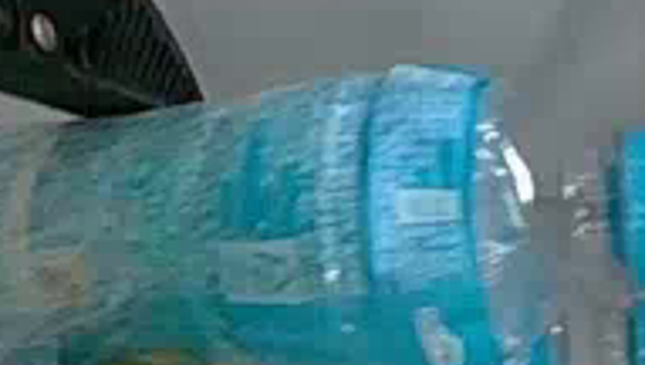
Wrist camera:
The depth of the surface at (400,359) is 12.6 cm.
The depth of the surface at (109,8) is 15.1 cm.
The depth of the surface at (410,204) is 11.9 cm.
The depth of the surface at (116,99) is 15.7 cm.
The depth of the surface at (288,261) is 12.5 cm.
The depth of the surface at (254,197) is 13.1 cm.
